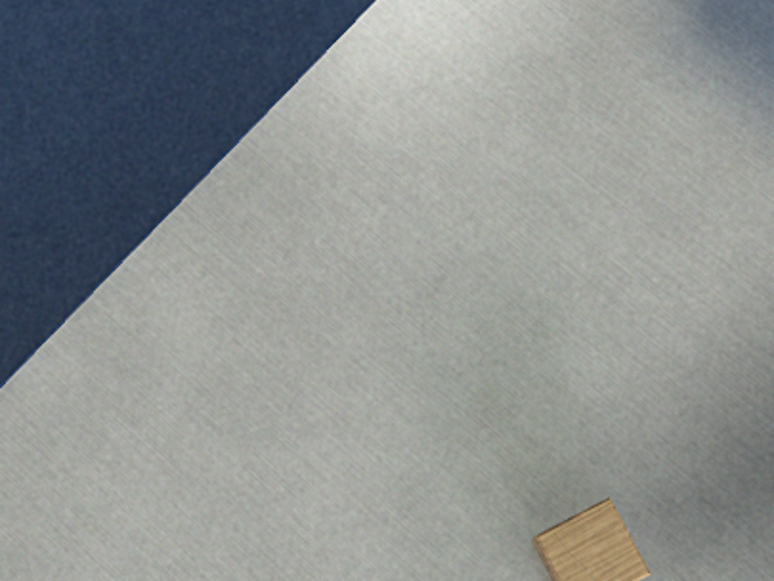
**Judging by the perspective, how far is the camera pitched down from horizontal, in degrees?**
74

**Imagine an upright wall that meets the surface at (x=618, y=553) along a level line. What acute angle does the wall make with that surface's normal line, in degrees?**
0

